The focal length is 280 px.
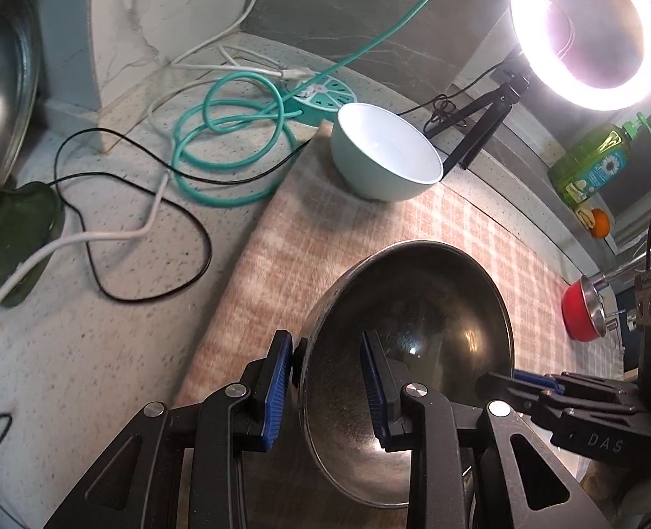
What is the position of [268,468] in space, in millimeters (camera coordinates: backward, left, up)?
(-141, 37, -131)

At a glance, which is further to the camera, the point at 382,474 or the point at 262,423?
the point at 382,474

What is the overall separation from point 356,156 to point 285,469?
229mm

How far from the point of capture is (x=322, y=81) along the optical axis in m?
0.346

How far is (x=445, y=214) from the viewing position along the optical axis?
297 mm

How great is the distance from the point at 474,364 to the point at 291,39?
1.613ft

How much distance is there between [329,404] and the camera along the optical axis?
129 millimetres

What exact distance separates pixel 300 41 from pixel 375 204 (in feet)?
1.057

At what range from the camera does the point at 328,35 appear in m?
0.321

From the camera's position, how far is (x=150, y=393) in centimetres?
15.7

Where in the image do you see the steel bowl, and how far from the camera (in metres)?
(419, 327), 0.165 metres

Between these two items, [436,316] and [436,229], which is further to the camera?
[436,229]

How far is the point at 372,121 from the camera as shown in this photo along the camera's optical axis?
24.6 centimetres

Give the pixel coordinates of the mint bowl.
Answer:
[385, 153]

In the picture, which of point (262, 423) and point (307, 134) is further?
point (307, 134)

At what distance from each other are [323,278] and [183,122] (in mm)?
250

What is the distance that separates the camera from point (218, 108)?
0.296 meters

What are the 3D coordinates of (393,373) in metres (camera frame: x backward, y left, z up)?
(-0.088, -0.023, -0.037)

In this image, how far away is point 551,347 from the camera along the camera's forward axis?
27.6 centimetres
